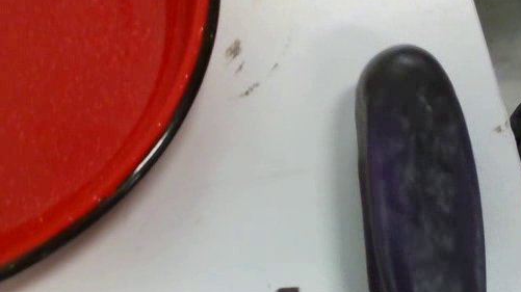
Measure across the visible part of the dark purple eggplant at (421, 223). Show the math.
Physical span ≈ 4.4 cm
Edge pixels: (364, 229), (482, 218)
Span in pixels = √((482 − 364)² + (229 − 218)²) = 119 px
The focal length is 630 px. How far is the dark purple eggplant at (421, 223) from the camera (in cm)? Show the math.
Distance = focal length × physical span / span in pixels = 630 × 4.4 / 119 = 23.3 cm
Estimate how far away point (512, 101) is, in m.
0.924
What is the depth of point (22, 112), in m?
0.262
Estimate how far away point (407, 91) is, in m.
0.243
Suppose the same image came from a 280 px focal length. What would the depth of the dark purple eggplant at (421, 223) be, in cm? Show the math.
Distance = focal length × physical span / span in pixels = 280 × 4.4 / 119 = 10.4 cm
